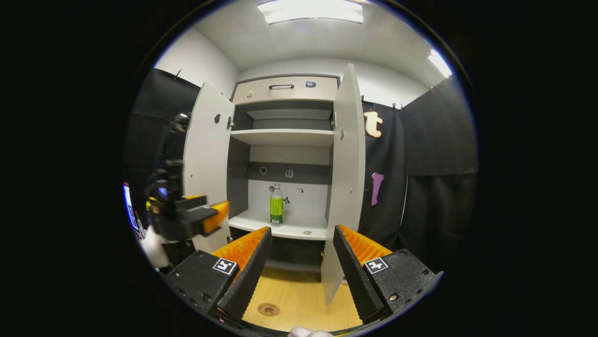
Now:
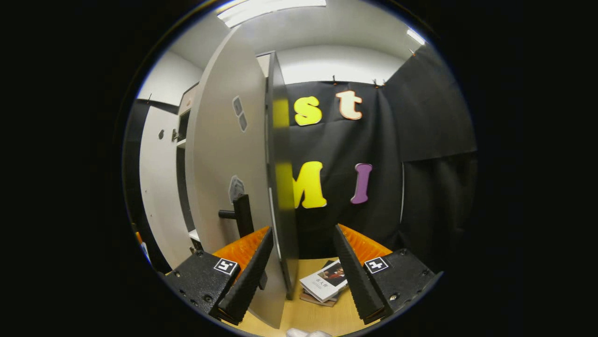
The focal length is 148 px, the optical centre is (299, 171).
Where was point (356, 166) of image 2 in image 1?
[372, 175]
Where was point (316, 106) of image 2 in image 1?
hidden
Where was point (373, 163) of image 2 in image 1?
[385, 174]
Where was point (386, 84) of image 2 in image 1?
[402, 109]
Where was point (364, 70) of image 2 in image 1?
[386, 92]
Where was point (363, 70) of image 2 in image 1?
[386, 92]
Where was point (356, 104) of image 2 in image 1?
[378, 123]
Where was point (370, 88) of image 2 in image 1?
[389, 111]
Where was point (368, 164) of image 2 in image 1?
[381, 175]
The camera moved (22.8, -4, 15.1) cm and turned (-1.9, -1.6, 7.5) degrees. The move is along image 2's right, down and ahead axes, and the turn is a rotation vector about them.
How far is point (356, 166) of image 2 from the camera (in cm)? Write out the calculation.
In image 1: (372, 175)
Lens distortion: too large to triangulate
Estimated depth ≈ 84.7 cm
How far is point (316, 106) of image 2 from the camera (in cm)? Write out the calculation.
In image 1: hidden, so can't triangulate
Estimated depth ≈ 90.4 cm
